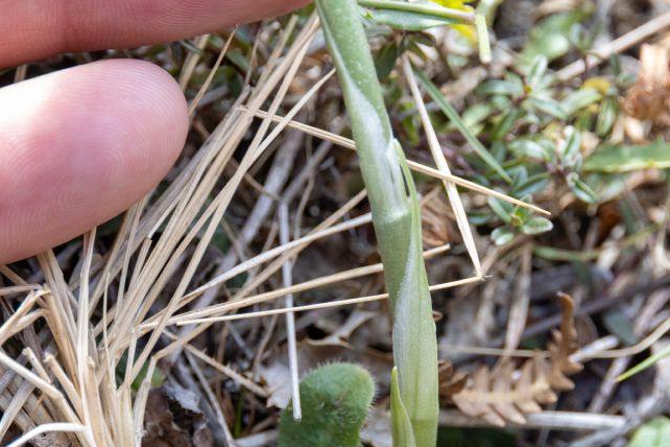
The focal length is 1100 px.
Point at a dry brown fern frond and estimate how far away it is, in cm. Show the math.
Pixel: (518, 379)
Edge pixels: (460, 410), (577, 347)
Apparent size = sqrt((577 - 460)**2 + (410 - 347)**2) = 133 px
True size ~ 1.4 cm
Depth = focal length * true size / apparent size = 1100 * 1.4 / 133 = 11.6 cm
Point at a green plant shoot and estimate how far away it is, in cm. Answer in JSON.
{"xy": [318, 446], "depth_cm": 10.9}
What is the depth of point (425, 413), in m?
0.100
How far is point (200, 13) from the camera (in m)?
0.106
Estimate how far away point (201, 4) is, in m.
0.106
